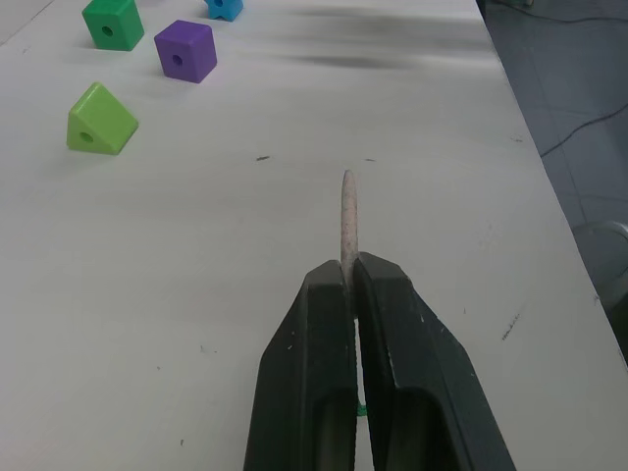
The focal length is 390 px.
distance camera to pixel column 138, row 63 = 28.8 cm
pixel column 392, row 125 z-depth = 24.8 cm
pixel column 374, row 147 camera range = 23.3 cm
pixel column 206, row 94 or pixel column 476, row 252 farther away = pixel column 206, row 94
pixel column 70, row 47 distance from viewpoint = 30.0 cm
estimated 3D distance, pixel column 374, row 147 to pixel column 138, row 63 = 19.3 cm
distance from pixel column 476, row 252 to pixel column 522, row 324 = 3.9 cm
